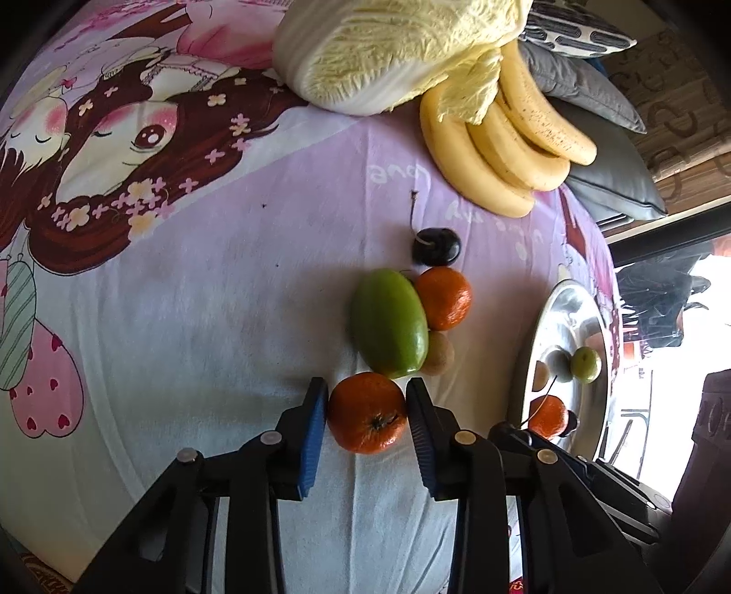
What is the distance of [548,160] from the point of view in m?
0.187

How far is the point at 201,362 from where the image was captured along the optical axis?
110 millimetres

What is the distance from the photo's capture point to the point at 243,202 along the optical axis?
0.129 m

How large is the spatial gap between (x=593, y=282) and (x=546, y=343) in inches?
8.56

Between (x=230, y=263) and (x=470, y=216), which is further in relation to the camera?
(x=470, y=216)

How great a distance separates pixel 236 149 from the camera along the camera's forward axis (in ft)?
0.425

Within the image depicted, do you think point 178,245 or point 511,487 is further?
point 178,245

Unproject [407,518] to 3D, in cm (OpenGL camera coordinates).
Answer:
(2.7, -12.7, -13.9)

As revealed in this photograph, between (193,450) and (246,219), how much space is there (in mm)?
110

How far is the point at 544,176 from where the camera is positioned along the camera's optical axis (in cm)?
18.5

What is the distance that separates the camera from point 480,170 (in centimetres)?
18.6

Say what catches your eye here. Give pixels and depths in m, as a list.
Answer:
- orange tangerine (367, 412): 0.110 m

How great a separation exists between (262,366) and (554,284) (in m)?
0.286

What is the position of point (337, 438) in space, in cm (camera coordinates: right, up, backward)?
(-1.2, -5.5, -11.6)

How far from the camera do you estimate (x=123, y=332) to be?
94mm

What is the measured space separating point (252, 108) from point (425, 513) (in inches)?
11.29

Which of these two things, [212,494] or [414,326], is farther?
[414,326]

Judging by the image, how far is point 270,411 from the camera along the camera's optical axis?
121mm
